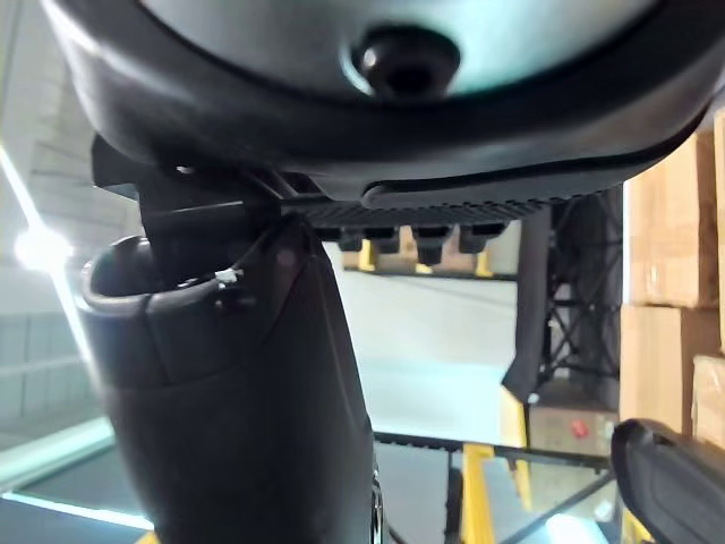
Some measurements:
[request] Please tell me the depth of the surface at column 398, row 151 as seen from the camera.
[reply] About 62 mm
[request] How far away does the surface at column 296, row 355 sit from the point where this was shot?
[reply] About 66 mm
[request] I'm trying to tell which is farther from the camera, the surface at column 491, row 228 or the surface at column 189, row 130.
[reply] The surface at column 491, row 228
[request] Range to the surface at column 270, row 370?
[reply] About 61 mm
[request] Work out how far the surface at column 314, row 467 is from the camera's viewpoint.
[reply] About 75 mm
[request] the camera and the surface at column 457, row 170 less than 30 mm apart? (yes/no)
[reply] No
